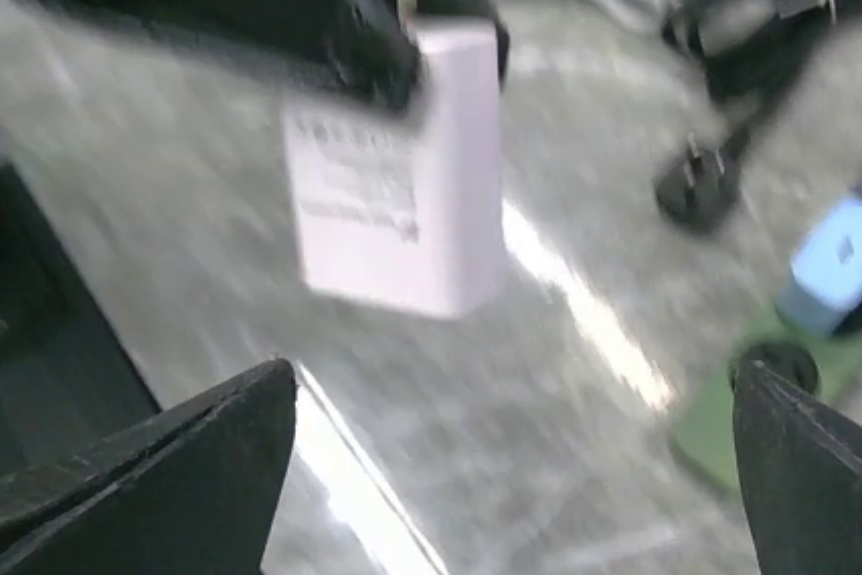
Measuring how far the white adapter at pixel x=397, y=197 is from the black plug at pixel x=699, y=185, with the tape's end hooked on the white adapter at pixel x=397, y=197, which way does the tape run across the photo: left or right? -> Right
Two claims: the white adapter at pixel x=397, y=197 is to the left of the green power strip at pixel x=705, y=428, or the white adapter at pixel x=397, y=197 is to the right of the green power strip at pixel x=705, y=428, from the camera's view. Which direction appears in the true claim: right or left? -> Left
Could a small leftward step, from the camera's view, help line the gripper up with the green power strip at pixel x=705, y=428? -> No
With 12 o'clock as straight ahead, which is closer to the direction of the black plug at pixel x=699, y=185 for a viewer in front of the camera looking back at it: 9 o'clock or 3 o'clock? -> 9 o'clock
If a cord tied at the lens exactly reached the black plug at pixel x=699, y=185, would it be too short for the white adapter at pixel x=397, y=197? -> No
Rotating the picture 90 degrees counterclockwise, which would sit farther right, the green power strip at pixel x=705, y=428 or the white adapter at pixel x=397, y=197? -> The green power strip
